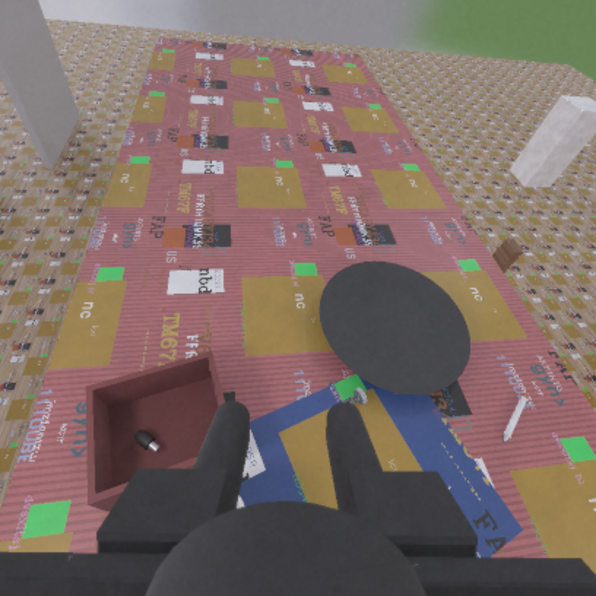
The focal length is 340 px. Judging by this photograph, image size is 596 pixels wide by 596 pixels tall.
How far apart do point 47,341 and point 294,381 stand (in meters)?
1.344

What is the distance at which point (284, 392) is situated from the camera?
52.7 cm

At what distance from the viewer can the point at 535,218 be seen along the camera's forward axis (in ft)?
7.716

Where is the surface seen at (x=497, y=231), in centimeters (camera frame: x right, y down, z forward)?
(127.3, -44.2, 221.3)

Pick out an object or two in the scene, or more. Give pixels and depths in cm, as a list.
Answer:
- bin (154, 409): 48.3 cm
- bolt (357, 398): 52.2 cm
- plug (146, 441): 44.5 cm
- pen (514, 417): 54.8 cm
- plate (395, 327): 61.5 cm

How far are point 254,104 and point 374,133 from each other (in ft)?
1.275

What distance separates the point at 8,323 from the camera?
4.649ft

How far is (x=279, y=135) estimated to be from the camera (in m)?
0.945

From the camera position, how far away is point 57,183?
192.8 centimetres

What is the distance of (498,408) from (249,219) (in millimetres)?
566

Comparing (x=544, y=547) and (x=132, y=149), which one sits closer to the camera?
(x=544, y=547)

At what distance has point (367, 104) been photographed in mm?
1133

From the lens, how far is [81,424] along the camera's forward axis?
46.3 cm

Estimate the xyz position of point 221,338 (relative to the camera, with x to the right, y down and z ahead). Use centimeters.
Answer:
(-12.8, 6.2, 56.2)

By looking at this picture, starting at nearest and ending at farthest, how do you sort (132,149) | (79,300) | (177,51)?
(79,300) < (132,149) < (177,51)

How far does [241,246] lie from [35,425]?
0.422m

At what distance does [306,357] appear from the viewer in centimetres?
56.4
